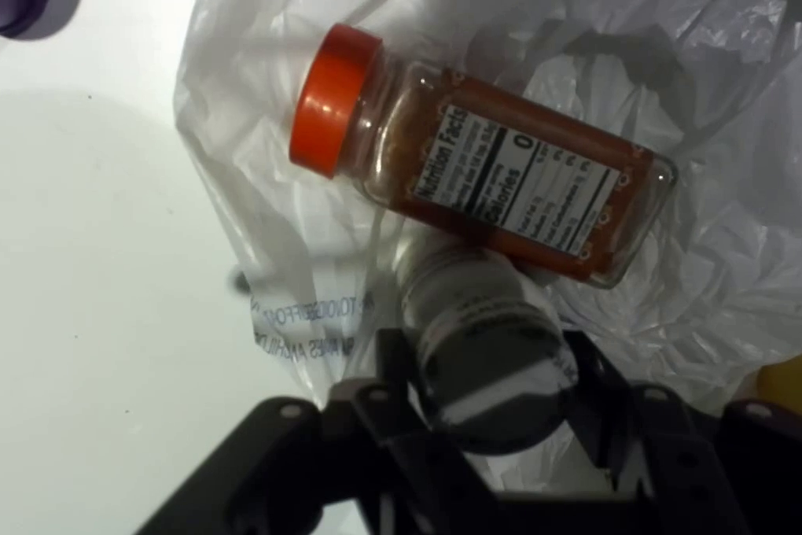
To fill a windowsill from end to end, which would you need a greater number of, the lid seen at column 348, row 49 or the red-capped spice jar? the lid
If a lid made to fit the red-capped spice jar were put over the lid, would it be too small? no
